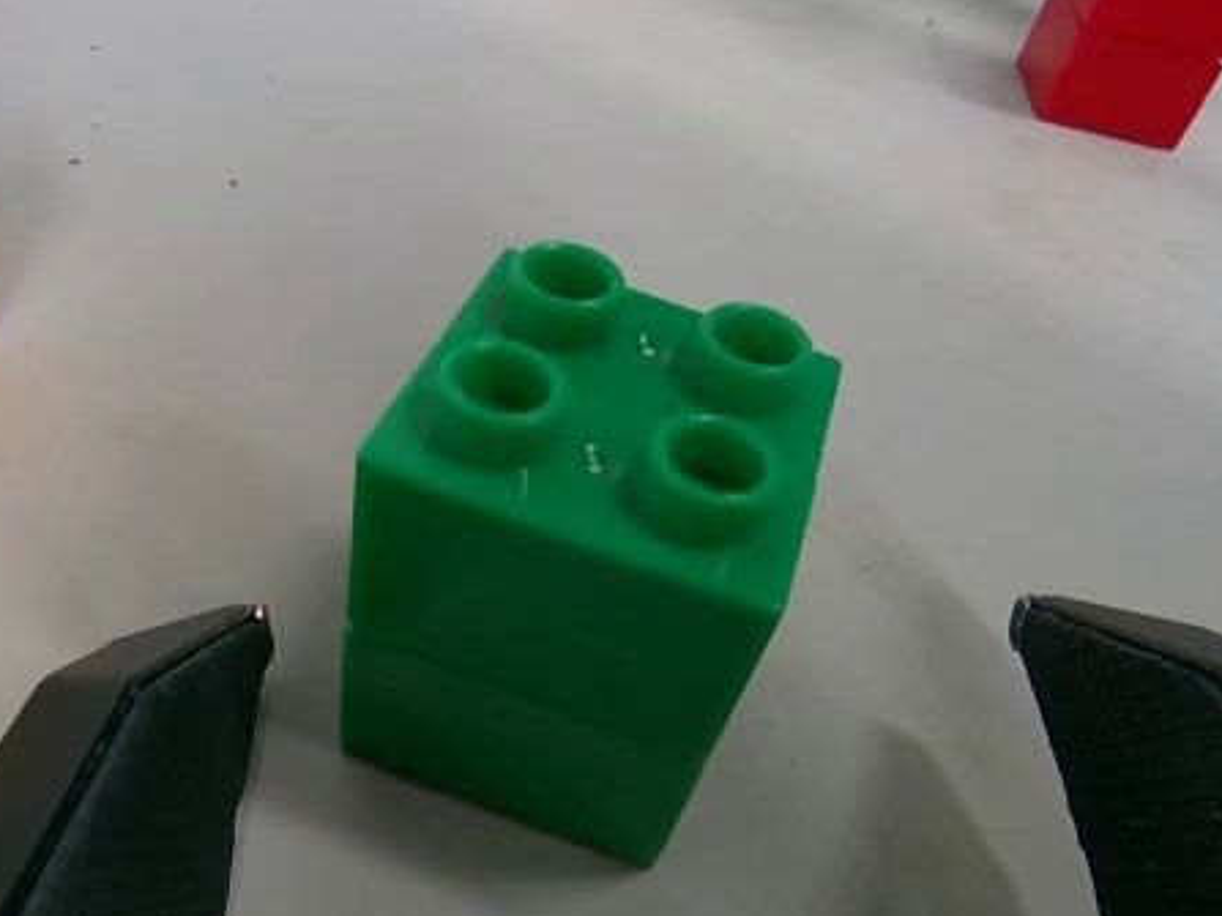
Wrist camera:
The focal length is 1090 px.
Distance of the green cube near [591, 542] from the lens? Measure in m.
~0.076 m
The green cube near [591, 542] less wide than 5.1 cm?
yes
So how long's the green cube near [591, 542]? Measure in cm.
~4.8 cm
